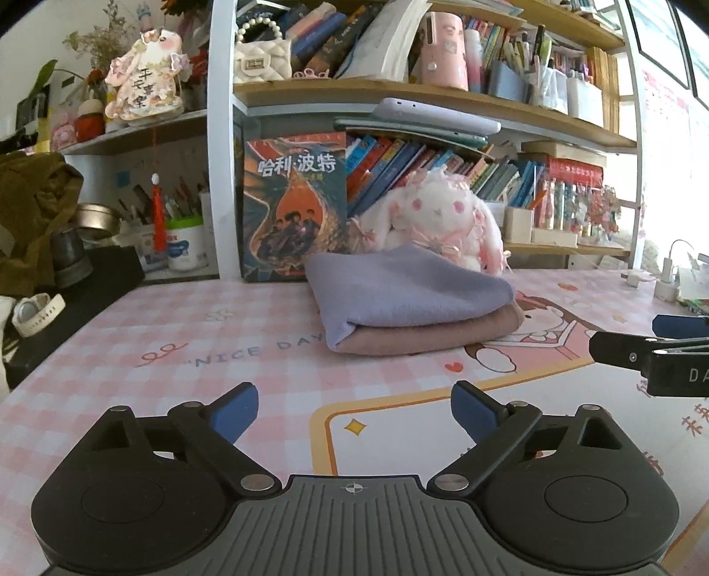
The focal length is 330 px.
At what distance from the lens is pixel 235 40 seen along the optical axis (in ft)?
1.380

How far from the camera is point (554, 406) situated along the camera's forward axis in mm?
219

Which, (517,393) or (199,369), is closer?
(517,393)

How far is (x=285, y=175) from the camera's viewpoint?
1.586 ft

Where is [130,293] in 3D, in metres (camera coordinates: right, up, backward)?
(-0.386, 0.020, -0.475)

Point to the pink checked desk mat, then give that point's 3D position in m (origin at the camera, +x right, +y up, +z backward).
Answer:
[186, 355], at (-0.170, -0.050, -0.301)

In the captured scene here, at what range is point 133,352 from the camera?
0.298 meters

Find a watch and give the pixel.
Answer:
[38,310]

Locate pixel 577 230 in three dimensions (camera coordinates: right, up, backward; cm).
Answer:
(52.1, 17.7, -63.8)

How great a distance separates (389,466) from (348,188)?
0.514 metres

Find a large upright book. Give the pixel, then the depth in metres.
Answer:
(295, 204), 0.488 metres

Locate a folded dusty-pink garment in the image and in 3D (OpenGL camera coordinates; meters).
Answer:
[434, 335], at (0.073, -0.027, -0.297)

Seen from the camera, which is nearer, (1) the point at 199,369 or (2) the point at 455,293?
(1) the point at 199,369

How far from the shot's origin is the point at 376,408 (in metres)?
0.233

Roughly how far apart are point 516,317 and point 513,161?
0.533 meters

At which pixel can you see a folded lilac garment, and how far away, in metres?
(408,293), 0.299 metres

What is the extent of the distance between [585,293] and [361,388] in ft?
1.454

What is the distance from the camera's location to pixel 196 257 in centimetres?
57.9

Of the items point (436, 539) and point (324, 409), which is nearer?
point (436, 539)

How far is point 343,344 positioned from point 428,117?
418 millimetres

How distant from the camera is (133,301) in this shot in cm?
44.4

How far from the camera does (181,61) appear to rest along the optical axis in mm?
401
